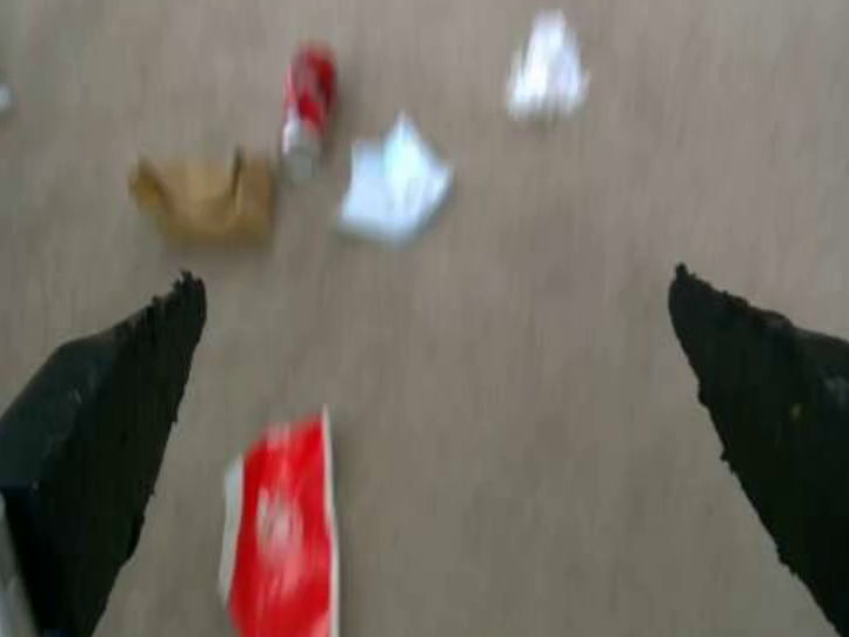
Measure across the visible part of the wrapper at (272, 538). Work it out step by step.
Actual span ≈ 9.5 cm
Endpoints: (224, 540), (335, 537)
Span in pixels = √((335 - 224)² + (540 - 537)²) = 111 px
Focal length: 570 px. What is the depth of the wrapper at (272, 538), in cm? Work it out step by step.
Distance from the camera = focal length · actual span / span in pixels = 570 · 9.5 / 111 = 48.8 cm
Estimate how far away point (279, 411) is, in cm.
58.2
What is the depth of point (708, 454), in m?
0.470
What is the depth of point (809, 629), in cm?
40.8
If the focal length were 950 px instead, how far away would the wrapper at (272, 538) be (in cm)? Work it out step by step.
Distance from the camera = focal length · actual span / span in pixels = 950 · 9.5 / 111 = 81.3 cm
